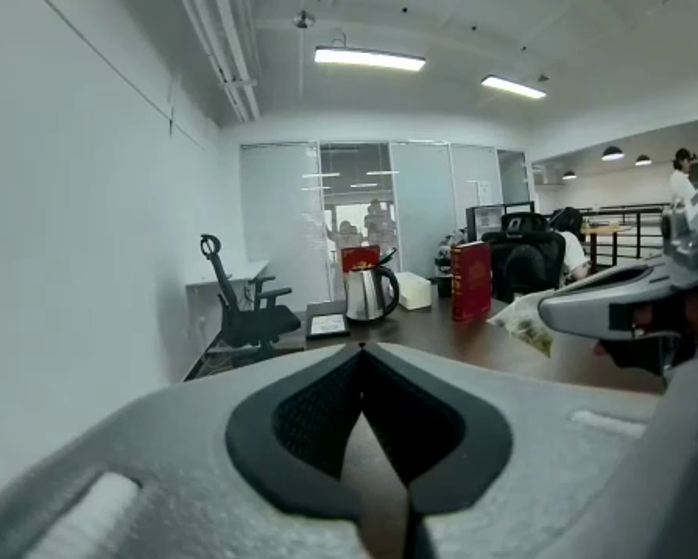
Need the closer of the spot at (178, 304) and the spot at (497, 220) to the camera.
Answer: The spot at (178, 304)
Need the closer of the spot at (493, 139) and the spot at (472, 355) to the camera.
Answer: The spot at (472, 355)
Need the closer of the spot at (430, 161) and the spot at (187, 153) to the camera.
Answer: The spot at (187, 153)
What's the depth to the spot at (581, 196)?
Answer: Approximately 3.49 metres
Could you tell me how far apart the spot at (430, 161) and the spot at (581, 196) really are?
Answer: Approximately 3.71 metres
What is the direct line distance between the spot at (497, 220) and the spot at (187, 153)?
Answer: Approximately 3.52 metres
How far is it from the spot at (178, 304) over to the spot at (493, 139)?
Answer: Approximately 5.20 metres
